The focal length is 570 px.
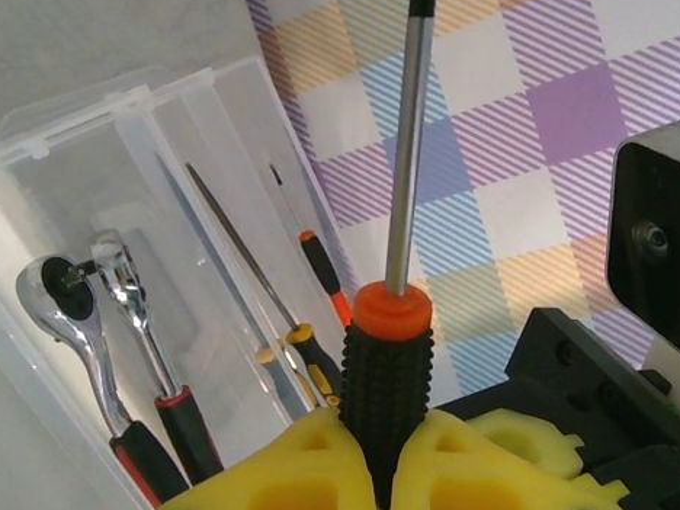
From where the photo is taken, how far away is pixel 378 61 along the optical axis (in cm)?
66.8

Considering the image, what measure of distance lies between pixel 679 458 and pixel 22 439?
0.303 meters

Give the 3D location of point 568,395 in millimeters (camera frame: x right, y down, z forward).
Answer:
(59, 37, 145)

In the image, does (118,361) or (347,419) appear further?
(118,361)

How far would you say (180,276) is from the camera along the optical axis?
0.957ft

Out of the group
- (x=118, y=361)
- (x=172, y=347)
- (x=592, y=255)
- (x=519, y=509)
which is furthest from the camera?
(x=592, y=255)

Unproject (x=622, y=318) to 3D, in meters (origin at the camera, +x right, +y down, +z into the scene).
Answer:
(0.320, 0.072, 0.626)

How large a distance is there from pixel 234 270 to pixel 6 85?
0.185 m

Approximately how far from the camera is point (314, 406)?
1.045ft

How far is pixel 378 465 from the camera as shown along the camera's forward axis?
0.257 feet

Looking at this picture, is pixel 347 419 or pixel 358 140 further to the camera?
pixel 358 140

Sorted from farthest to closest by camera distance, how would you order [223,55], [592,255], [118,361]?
[592,255] > [223,55] > [118,361]

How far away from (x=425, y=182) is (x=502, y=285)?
154 millimetres

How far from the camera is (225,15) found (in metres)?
0.582

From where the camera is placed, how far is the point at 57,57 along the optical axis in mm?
381

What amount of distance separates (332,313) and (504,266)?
345mm

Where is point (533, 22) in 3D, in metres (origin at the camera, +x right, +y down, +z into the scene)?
(0.210, -0.251, 0.594)

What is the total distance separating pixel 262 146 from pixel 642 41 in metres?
0.442

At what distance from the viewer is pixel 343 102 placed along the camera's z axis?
695 millimetres

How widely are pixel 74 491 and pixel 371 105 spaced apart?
1.673 ft

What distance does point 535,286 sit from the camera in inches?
25.80

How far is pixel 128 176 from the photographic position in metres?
0.271
